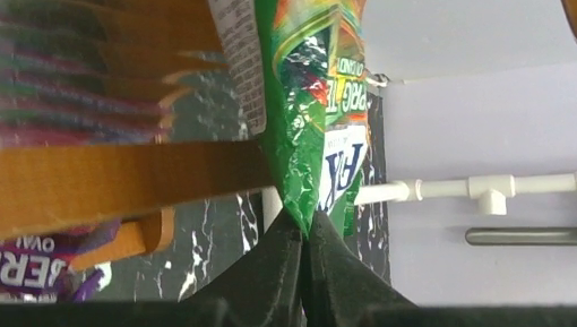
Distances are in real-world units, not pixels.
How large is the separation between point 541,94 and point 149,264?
0.639 metres

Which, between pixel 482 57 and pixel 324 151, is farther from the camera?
pixel 482 57

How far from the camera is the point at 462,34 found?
0.607m

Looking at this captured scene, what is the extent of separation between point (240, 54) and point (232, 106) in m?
0.314

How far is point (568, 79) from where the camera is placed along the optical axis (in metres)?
0.706

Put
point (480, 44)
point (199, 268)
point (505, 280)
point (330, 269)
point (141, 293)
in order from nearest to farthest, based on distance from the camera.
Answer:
point (330, 269)
point (141, 293)
point (199, 268)
point (480, 44)
point (505, 280)

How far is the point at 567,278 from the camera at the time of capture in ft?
2.277

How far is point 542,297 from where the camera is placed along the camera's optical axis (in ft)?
2.330

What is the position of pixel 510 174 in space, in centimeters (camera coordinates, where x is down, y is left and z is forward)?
(1.7, -32.6, 69.7)

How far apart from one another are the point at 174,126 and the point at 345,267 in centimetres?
30.2

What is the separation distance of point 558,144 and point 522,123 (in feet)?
0.198

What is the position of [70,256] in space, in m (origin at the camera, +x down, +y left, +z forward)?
(0.037, 0.086, 0.198)

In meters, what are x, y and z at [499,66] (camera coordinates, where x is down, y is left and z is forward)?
(-0.150, -0.326, 0.733)

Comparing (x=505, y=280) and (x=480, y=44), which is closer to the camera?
(x=480, y=44)

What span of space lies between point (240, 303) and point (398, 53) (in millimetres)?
665

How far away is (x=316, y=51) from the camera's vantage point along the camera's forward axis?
12.9 cm

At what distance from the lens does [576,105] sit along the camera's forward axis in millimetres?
701

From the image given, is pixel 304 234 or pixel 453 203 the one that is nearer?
pixel 304 234

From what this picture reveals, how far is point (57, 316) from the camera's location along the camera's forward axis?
0.110ft

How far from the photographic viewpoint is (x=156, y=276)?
1.153 feet

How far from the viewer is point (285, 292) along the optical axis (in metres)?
0.083

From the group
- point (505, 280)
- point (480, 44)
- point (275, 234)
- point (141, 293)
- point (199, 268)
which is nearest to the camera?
point (275, 234)

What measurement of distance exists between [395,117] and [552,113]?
9.76 inches
